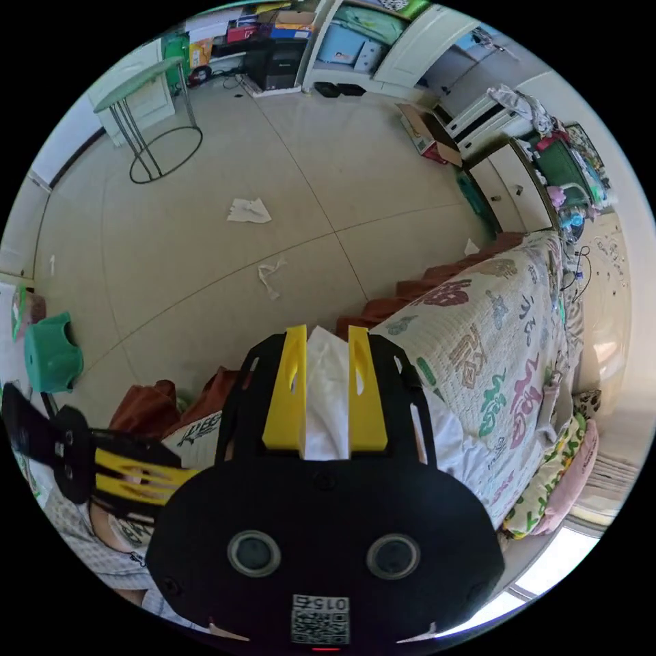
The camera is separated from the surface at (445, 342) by 22 cm.
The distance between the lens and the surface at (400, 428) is 6 cm.
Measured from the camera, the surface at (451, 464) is 21 cm away.
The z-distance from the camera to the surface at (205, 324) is 54 cm.
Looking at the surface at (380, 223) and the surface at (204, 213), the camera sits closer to the surface at (204, 213).
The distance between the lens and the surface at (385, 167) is 69 cm.
